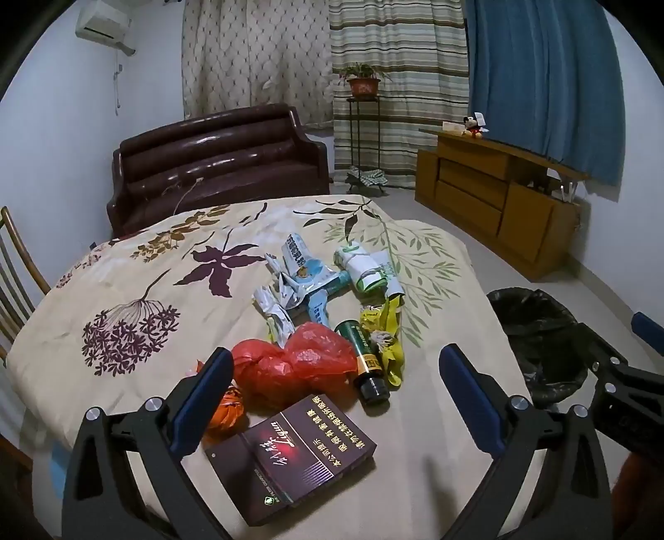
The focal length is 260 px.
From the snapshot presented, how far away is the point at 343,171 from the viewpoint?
100.31 inches

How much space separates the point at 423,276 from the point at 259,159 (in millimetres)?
2324

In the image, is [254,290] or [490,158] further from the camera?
[490,158]

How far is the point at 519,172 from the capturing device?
112.1 centimetres

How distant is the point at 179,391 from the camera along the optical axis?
2.75 inches

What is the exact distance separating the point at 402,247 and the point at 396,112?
239.5cm

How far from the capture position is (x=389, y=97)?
1999 millimetres

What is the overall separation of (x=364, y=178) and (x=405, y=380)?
2.318 metres

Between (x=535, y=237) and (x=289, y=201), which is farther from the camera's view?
(x=535, y=237)

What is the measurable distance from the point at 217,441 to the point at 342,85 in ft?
9.397

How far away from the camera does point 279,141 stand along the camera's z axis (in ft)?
7.535

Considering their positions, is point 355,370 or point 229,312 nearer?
point 355,370

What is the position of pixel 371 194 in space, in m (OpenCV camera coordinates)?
(0.349, -0.825, 2.370)

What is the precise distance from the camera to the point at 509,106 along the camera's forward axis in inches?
50.74

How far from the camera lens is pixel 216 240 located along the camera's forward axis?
0.379 m

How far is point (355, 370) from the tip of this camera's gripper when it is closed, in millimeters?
53

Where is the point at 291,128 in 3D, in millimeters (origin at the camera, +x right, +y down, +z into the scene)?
(-457, -1535, 2258)

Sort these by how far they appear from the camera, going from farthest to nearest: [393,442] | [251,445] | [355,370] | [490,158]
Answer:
[490,158] → [355,370] → [393,442] → [251,445]

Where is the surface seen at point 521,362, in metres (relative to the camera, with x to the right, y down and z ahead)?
(0.367, 0.164, 0.384)

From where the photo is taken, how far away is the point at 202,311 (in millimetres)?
249

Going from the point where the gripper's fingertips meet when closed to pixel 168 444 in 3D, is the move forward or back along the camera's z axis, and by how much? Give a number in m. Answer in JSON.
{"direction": "back", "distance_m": 0.082}

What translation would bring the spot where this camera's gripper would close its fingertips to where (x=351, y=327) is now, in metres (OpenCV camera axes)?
(0.013, 0.004, 0.070)

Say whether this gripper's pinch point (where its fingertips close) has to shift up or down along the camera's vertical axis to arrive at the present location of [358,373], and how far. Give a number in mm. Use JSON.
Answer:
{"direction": "down", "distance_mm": 31}

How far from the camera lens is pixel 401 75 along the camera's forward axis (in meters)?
1.810

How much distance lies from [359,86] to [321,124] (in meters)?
0.761

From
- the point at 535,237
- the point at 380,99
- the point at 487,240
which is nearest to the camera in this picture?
the point at 535,237

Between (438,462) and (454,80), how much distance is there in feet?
8.853
